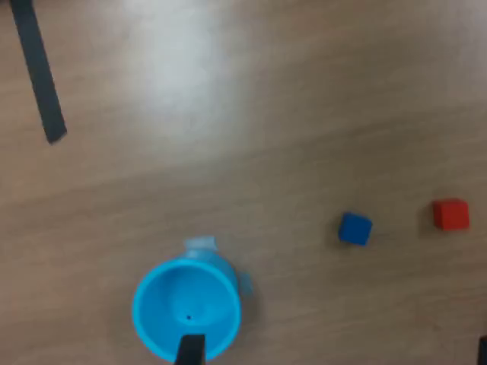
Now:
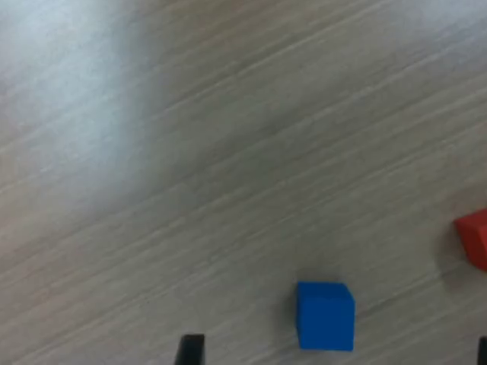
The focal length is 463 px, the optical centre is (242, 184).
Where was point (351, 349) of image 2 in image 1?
[364, 244]
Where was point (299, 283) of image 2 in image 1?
[345, 212]
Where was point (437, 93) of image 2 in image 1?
[441, 135]
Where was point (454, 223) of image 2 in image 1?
[432, 202]
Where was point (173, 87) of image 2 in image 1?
[309, 99]
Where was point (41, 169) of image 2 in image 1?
[234, 123]
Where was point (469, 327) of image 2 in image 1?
[425, 257]
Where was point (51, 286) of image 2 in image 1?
[222, 181]
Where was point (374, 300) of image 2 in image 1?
[380, 231]
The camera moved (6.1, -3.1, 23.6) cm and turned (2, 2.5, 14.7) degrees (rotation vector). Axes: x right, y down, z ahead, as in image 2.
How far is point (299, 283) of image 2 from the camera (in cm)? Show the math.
Same point in image 1: (345, 212)
Lens distortion: small
Without the rotation = (345, 212) rotated by (-2, -2.5, -14.7) degrees = (330, 203)
Disparity in y = 203 - 283 = -80 px
Pixels from centre = 203 - 184 = 19 px
Depth = (focal length * move down - pixels from centre * move ahead) / disparity = (463 * (-3.1) - 19 * 23.6) / (-80) = (-1435.3 - 448.4) / (-80) = -1883.7 / (-80) = 23.5 cm
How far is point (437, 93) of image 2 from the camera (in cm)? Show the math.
Same point in image 1: (441, 135)
Lens distortion: small
Without the rotation = (441, 135) rotated by (-2, -2.5, -14.7) degrees = (400, 107)
Disparity in x = 400 - 437 = -37 px
Pixels from centre = 400 - 242 = 158 px
Depth = (focal length * move right - pixels from centre * move ahead) / disparity = (463 * 6.1 - 158 * 23.6) / (-37) = (2824.3 - 3728.8) / (-37) = -904.5 / (-37) = 24.4 cm
